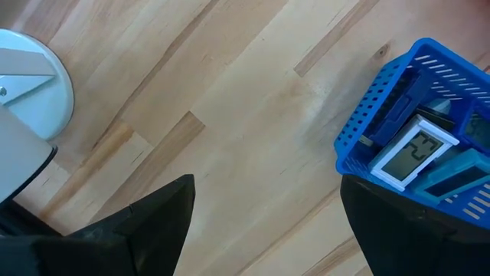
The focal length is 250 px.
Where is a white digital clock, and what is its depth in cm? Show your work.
Location: (423, 141)
Edge pixels: (385, 180), (439, 126)
Size in the image = sqrt((439 - 385)**2 + (180 - 126)**2) = 76 px
Actual size ~ 6.2 cm
Distance from the camera = focal length * actual size / size in the image = 250 * 6.2 / 76 = 20.4 cm
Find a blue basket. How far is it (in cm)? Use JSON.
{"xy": [462, 83], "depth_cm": 19.3}
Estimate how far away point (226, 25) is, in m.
0.221
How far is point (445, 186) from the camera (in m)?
0.230
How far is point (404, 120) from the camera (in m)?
0.192
